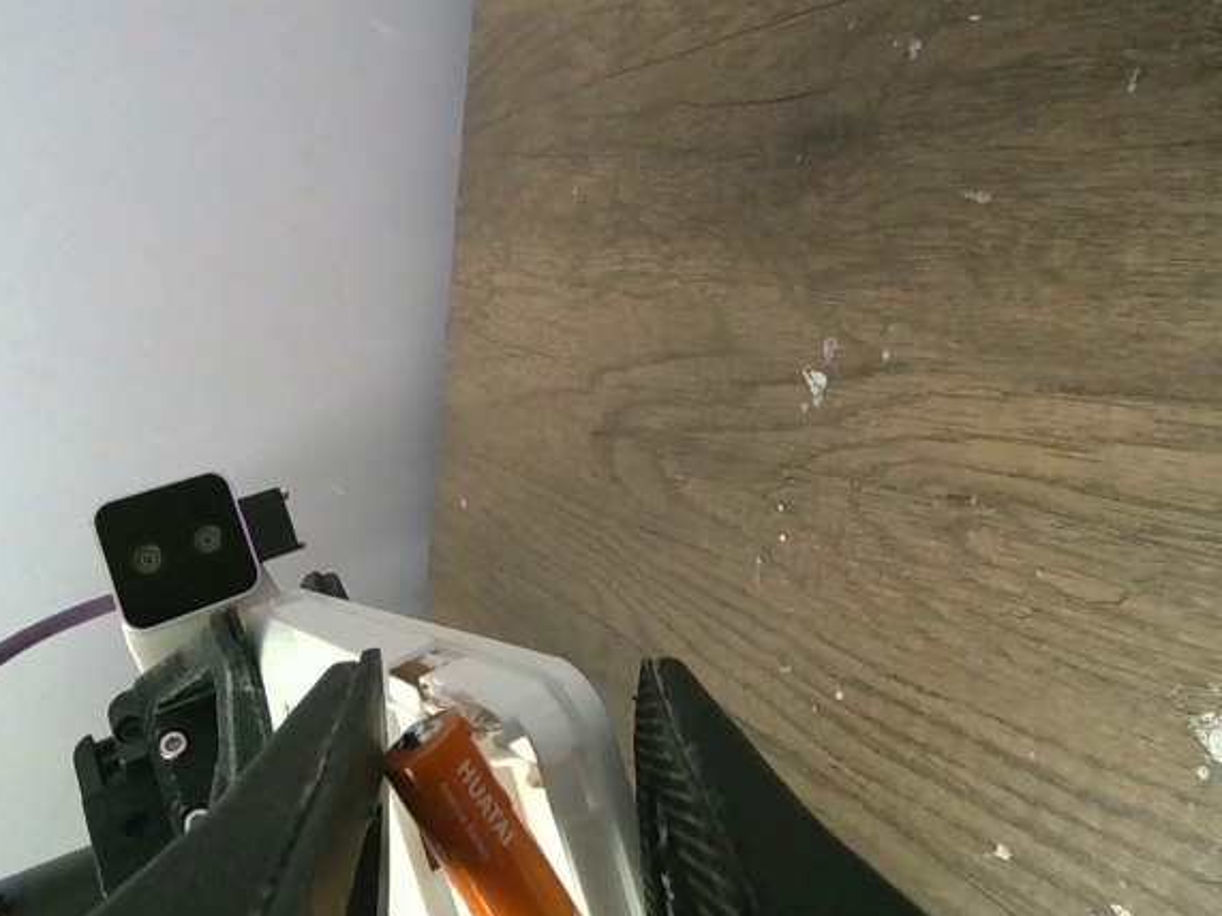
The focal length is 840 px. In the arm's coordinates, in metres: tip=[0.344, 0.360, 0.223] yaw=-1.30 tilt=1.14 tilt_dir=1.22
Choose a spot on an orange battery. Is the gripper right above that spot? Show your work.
Orange battery: at (501, 874)
Where the gripper would land: (546, 710)
Offset right in the picture: about 0.010 m, ignoring height (the point only appears left of the landing spot because of the viewpoint)
Offset up in the picture: about -0.012 m
Picture right, in the arm's axes = (cos(yaw), sin(yaw)) = (cos(-1.30), sin(-1.30)) = (0.267, -0.964)
Picture up, in the arm's axes = (-sin(yaw), cos(yaw)) = (0.964, 0.267)
Move = offset right * picture right + offset up * picture up = 0.010 * (0.267, -0.964) + (-0.012) * (0.964, 0.267) = (-0.009, -0.013) m
Target = tip + move = (0.344, 0.360) + (-0.009, -0.013) = (0.335, 0.347) m
Length of the move = sqrt((-0.009)^2 + (-0.013)^2) = 0.016 m
Lined up (within 0.02 m)? 0.016 < 0.02, so yes
